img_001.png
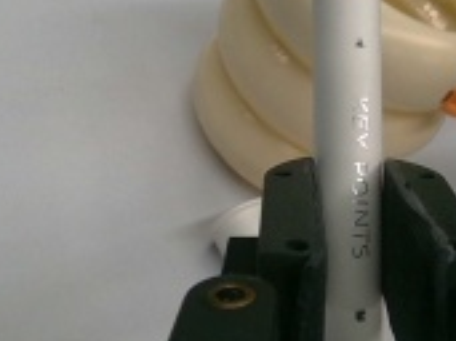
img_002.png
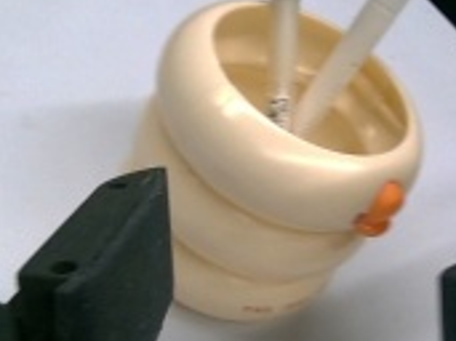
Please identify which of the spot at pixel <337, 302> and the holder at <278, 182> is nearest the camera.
the holder at <278, 182>
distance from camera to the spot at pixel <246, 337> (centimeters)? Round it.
24 cm
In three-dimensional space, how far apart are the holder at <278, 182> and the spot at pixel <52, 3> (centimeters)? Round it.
22 cm
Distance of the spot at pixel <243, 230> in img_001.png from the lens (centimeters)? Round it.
21 cm
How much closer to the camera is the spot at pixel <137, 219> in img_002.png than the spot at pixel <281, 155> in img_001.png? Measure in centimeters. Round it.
13 cm
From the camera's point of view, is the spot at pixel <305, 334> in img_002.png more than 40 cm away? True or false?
false
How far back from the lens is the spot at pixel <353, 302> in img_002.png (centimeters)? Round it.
27 cm
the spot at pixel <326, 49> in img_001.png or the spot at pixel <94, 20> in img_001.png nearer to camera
the spot at pixel <326, 49> in img_001.png
